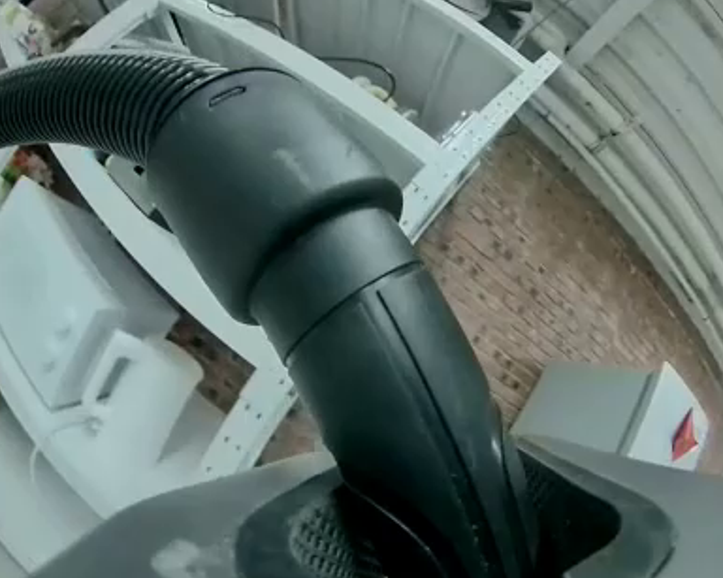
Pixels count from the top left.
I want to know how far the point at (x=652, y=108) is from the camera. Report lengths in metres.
approximately 0.853 m
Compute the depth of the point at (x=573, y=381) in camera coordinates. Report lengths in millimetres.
approximately 830 mm
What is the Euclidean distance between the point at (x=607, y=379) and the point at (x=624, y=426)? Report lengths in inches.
approximately 8.1 in
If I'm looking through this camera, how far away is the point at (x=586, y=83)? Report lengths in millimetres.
approximately 836 mm
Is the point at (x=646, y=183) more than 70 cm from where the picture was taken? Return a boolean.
true
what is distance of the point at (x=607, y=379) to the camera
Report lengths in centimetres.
approximately 68.6 cm
